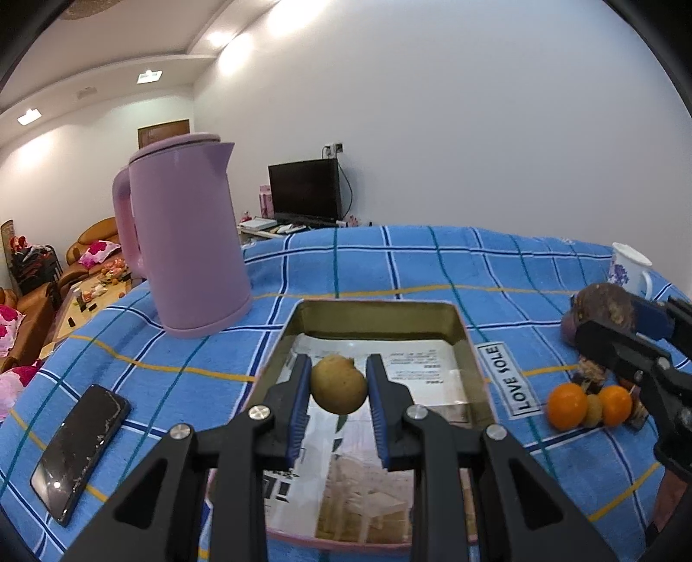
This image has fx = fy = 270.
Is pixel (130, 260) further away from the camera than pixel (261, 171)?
no

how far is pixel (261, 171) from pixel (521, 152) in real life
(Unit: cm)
227.5 cm

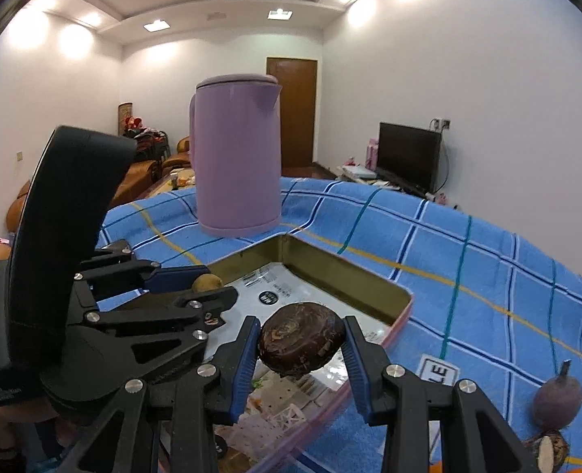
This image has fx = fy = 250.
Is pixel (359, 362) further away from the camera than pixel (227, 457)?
no

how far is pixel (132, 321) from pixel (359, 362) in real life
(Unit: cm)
10.2 cm

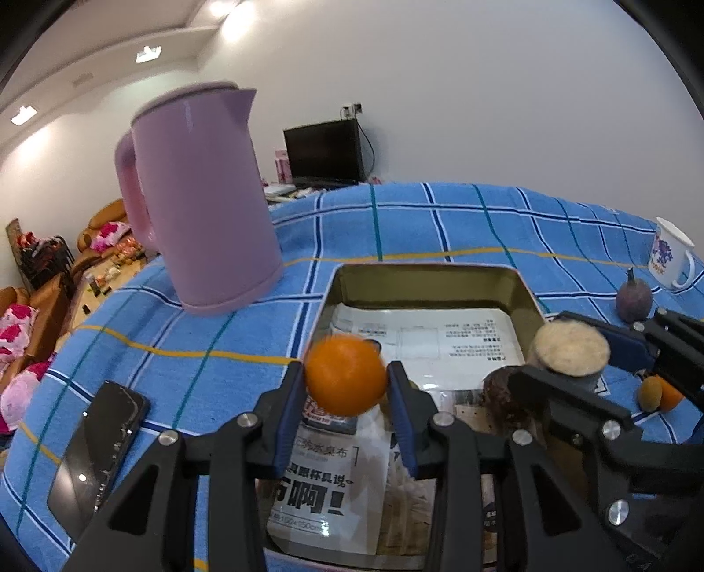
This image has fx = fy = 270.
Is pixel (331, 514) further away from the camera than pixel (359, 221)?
no

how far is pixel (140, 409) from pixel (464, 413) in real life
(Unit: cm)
23.8 cm

